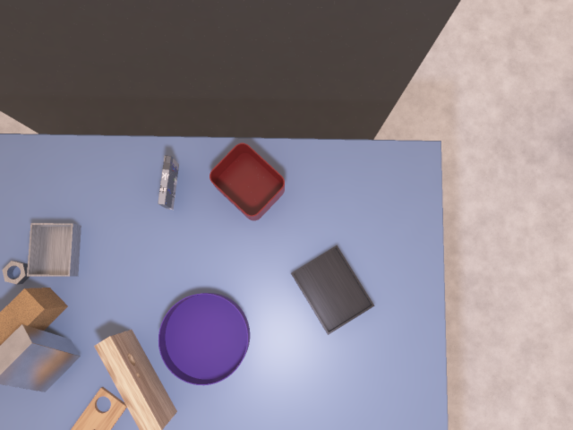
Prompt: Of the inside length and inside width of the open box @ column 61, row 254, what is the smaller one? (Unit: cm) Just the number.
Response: 5.9

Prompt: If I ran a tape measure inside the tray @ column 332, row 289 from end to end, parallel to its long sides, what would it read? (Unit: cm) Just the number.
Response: 10.2

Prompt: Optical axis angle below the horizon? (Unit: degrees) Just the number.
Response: 83

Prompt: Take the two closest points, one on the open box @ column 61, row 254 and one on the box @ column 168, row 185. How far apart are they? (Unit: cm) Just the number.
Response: 13.7

